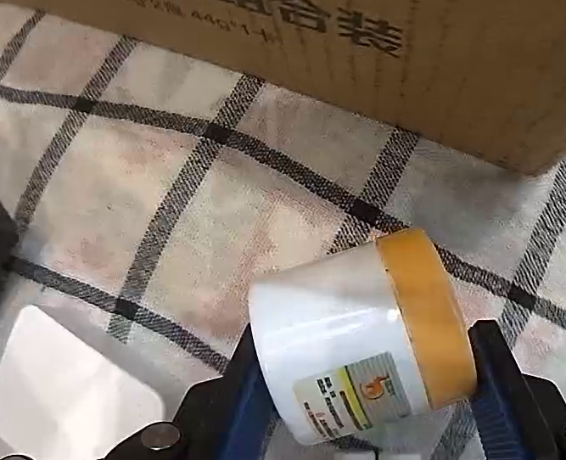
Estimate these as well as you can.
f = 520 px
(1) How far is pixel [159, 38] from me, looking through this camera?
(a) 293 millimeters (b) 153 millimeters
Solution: b
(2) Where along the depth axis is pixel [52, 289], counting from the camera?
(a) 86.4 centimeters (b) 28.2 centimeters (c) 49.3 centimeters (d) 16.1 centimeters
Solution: d
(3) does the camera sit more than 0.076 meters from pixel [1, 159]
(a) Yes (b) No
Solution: a
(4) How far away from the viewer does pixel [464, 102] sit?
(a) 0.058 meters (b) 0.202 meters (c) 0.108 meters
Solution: c
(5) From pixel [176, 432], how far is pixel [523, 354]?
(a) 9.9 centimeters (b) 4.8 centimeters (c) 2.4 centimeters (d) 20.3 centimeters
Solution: a
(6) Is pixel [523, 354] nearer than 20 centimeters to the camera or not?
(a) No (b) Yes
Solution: b
